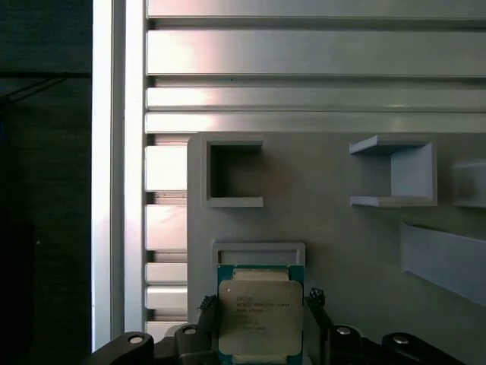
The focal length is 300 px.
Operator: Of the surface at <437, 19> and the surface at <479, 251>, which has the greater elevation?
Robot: The surface at <479, 251>.
